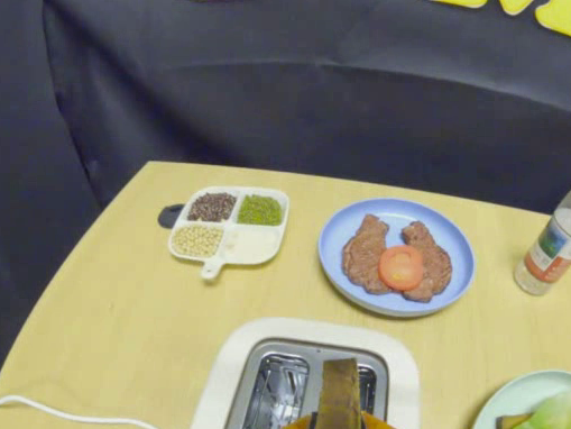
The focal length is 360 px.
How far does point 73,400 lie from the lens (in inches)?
11.40

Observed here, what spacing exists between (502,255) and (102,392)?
0.56 metres

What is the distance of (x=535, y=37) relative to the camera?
45.1cm

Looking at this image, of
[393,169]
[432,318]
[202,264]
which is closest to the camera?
[432,318]

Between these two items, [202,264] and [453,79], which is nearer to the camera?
[202,264]

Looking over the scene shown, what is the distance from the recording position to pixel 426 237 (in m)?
0.47

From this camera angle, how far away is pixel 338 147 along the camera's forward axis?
2.274ft

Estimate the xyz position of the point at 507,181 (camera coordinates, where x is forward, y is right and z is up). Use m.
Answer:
(0.644, 0.450, 0.093)

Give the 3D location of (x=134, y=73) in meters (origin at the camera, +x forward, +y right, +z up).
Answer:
(0.630, -0.314, 0.331)

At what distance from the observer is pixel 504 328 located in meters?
0.36

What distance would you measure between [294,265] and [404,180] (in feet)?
1.23

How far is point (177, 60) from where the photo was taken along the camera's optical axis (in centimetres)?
60.8

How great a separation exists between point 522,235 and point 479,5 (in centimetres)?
47.4

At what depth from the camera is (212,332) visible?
374 mm

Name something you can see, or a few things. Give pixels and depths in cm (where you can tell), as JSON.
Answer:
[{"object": "white two-slot toaster", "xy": [300, 389]}, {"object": "pale green plate", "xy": [513, 400], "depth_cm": 26.8}, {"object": "tabletop", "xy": [109, 332], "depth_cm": 37.1}]

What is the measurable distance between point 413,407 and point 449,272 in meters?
0.30

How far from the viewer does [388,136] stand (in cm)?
65.6

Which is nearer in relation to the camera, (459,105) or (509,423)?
(509,423)
